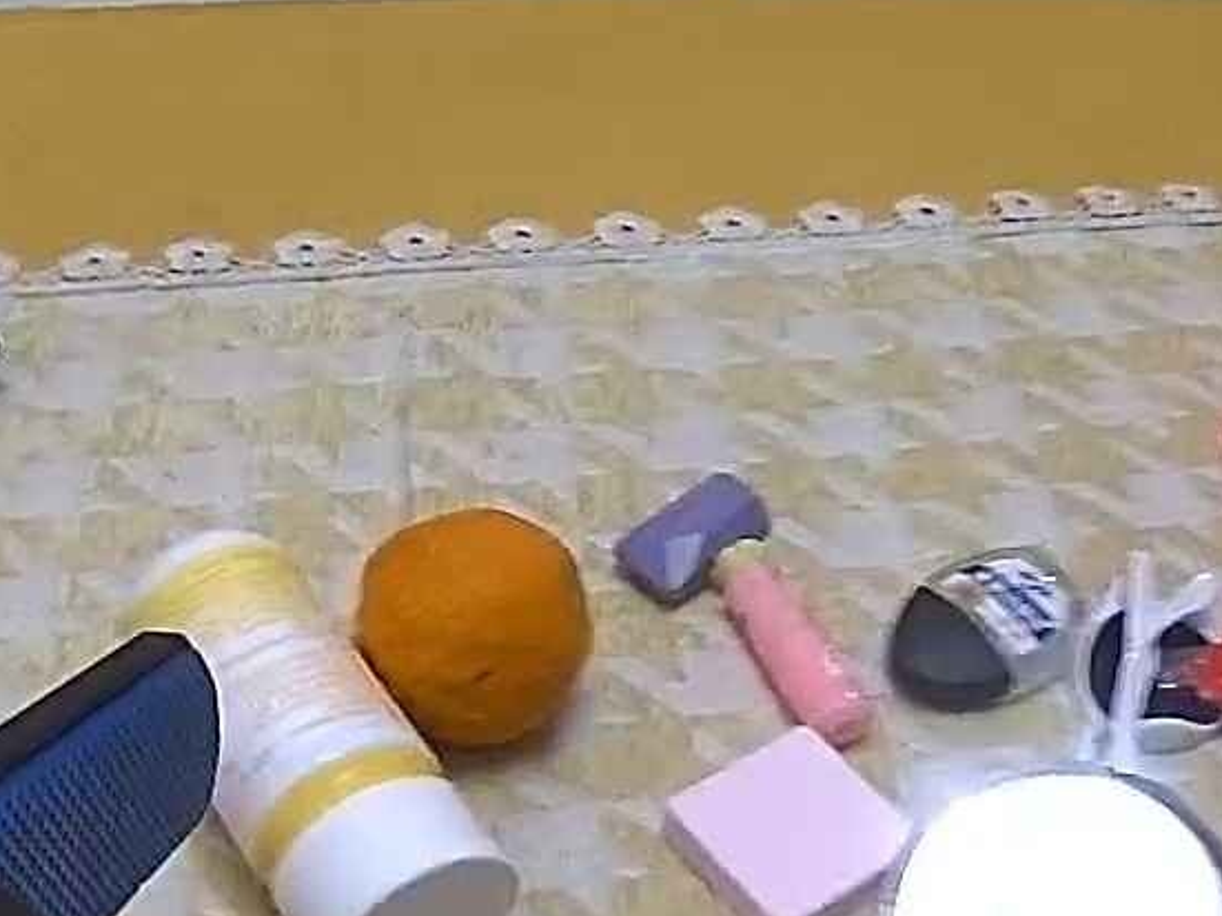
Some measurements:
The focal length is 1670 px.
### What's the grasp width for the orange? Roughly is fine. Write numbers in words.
five centimetres

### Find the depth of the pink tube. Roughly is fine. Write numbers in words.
thirty-eight centimetres

